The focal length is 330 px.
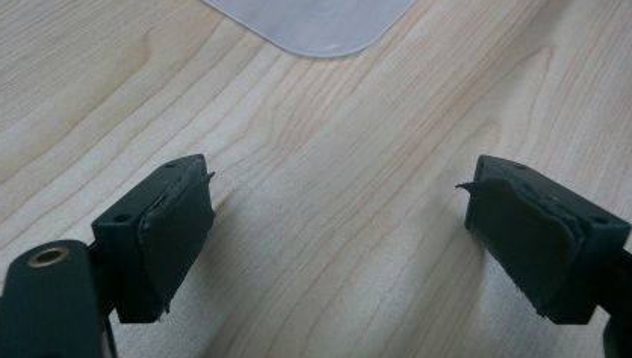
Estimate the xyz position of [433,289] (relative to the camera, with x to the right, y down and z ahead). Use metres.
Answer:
(0.033, 0.031, 0.093)

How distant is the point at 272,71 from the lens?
12.6 cm

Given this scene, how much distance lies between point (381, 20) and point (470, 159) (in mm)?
70

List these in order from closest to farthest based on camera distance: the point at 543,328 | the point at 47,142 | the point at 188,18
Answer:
the point at 543,328 → the point at 47,142 → the point at 188,18

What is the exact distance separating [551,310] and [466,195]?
0.04 metres

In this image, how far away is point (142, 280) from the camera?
0.200ft

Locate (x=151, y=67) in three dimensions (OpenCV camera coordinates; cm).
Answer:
(-6.4, -4.3, 12.6)

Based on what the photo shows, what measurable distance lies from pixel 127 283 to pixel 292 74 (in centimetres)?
9.1

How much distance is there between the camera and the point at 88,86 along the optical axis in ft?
0.40

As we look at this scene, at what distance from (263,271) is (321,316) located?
20mm

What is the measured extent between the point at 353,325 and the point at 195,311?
43 mm

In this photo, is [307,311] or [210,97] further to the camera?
[210,97]

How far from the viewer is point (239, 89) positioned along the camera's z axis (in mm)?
122

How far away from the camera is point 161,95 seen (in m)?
0.12

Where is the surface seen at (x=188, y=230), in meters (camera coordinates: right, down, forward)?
(-0.030, 0.012, 0.078)

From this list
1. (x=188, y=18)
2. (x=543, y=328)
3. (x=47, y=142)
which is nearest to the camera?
(x=543, y=328)

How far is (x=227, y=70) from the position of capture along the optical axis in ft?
0.41

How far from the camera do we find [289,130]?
11.4 centimetres

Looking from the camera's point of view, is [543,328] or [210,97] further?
[210,97]

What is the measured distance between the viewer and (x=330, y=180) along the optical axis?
4.20 inches

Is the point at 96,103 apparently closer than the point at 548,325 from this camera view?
No

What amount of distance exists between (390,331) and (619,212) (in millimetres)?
83

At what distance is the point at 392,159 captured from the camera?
110mm
